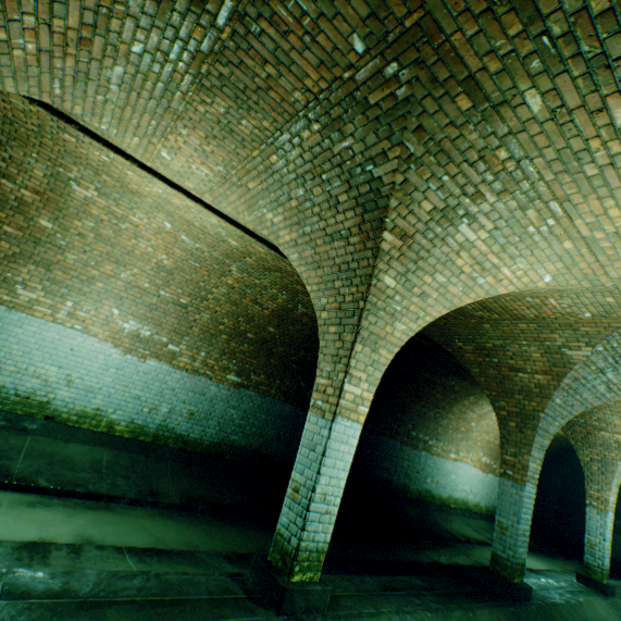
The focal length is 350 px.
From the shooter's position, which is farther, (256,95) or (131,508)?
(131,508)

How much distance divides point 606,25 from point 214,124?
331cm

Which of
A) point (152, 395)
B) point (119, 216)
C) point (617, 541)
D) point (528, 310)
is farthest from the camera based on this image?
point (617, 541)

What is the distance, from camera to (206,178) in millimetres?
4868

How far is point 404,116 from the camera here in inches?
110

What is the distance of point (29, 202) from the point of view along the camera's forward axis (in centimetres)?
585

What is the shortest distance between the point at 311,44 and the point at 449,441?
1423 cm

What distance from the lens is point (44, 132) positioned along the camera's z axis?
15.7 feet

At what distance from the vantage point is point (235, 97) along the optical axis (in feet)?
10.9

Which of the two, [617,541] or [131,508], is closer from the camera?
[131,508]

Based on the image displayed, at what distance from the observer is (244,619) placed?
10.2 ft

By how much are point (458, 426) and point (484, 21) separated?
1411cm

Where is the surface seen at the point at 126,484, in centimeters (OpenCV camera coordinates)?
(-326, 308, 620)

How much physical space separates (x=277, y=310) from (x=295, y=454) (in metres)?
4.06

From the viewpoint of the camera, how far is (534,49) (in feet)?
6.95

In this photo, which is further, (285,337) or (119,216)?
(285,337)

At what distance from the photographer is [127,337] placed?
7160mm

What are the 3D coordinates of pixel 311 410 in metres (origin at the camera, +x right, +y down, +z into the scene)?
(0.01, 1.21, 4.24)

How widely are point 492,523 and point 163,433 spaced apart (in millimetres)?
14524

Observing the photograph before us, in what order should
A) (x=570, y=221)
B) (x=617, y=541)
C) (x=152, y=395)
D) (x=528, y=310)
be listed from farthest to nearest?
(x=617, y=541) → (x=152, y=395) → (x=528, y=310) → (x=570, y=221)

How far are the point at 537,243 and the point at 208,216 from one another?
184 inches

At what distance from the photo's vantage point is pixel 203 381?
8.09 metres

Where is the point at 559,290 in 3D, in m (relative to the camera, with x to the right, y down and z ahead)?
(3.35, -0.27, 4.73)
